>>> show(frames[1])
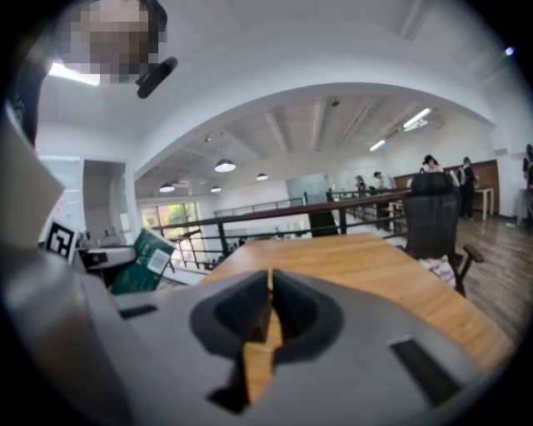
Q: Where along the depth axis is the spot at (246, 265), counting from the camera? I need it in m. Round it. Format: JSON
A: {"answer_m": 0.6}
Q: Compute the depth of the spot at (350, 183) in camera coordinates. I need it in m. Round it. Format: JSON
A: {"answer_m": 5.4}
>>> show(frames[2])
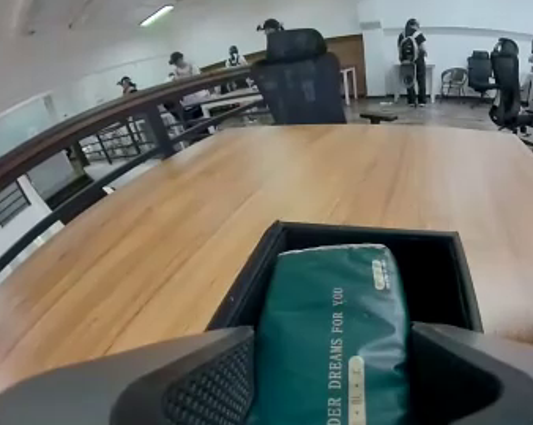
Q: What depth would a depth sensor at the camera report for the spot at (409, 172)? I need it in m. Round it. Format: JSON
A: {"answer_m": 0.4}
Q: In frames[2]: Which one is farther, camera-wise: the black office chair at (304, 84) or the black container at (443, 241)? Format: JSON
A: {"answer": "black office chair"}
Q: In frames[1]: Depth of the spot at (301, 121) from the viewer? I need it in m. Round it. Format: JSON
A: {"answer_m": 3.8}
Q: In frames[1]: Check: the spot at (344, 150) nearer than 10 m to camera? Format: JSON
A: {"answer": true}
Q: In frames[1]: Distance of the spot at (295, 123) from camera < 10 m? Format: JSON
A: {"answer": true}
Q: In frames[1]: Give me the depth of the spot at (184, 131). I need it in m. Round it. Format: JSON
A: {"answer_m": 1.3}
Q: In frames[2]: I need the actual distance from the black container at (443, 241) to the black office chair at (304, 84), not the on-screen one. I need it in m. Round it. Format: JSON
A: {"answer_m": 1.3}
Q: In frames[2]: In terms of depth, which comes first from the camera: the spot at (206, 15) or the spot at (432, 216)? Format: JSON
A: {"answer": "spot at (432, 216)"}
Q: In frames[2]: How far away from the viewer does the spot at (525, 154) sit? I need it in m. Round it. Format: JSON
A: {"answer_m": 0.3}
